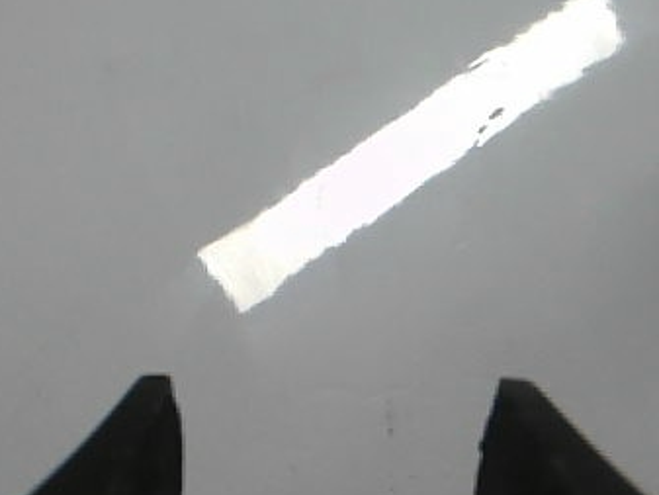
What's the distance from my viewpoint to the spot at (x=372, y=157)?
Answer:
About 14 inches
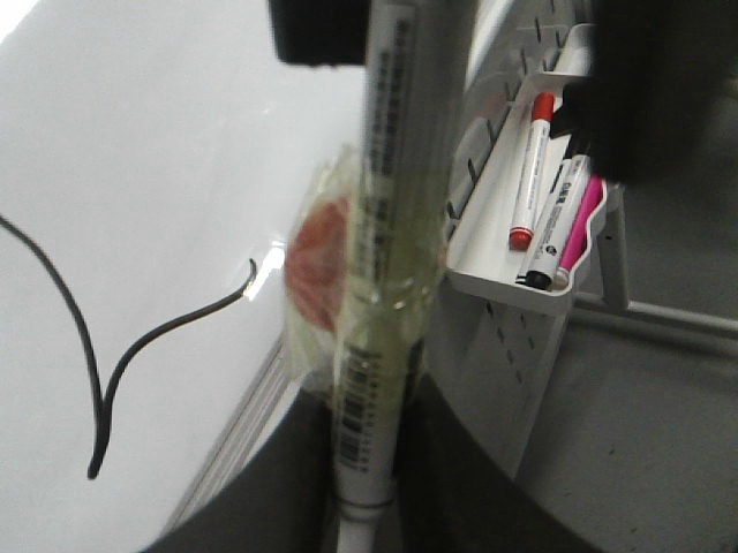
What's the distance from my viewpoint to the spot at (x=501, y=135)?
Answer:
About 17 inches
